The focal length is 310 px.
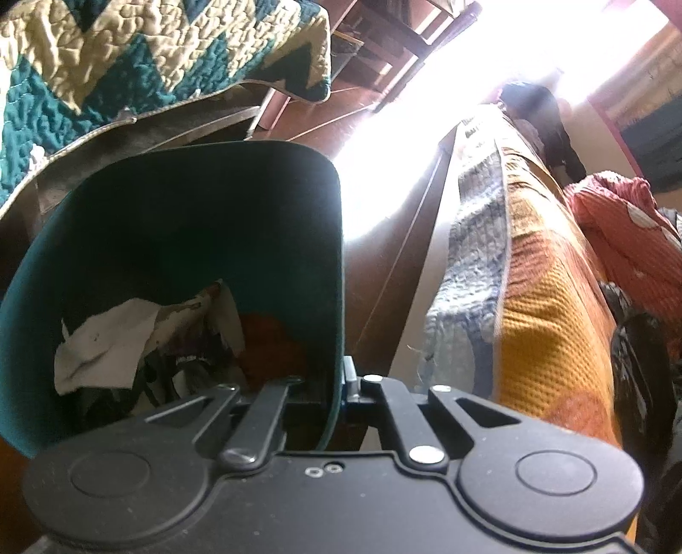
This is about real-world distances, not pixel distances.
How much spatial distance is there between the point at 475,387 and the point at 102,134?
570mm

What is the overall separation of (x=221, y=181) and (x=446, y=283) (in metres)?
0.27

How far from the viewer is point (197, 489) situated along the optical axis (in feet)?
0.14

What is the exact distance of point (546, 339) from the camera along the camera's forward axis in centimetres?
18.5

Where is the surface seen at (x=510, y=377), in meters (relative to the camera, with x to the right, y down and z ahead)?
(0.121, 0.060, 0.187)

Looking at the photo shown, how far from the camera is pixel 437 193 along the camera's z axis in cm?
109.5

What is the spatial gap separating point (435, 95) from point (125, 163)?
1700 mm

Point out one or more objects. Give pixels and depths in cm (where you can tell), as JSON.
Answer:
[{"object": "orange-and-grey blanket", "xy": [541, 315], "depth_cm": 20.1}, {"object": "red cloth", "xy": [617, 222]}, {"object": "teal-and-cream zigzag quilt", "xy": [128, 56], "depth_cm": 20.0}]

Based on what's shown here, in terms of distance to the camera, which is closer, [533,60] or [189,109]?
[189,109]

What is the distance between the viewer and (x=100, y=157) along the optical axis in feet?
1.08

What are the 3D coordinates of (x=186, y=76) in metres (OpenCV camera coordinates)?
(-0.193, -0.279, 0.310)

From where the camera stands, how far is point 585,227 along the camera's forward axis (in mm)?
502

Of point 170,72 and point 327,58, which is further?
point 327,58

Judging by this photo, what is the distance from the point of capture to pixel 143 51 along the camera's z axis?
0.21m

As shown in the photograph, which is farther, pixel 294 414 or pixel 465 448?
pixel 294 414

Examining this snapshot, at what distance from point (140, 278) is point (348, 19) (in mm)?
1383

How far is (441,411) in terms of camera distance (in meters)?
0.08

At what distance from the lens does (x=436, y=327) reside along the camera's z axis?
0.927 feet
